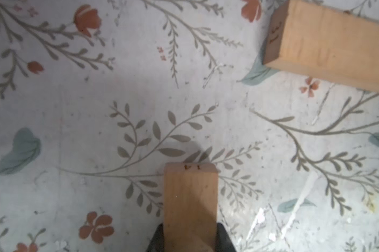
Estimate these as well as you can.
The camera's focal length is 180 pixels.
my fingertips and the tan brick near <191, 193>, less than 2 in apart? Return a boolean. true
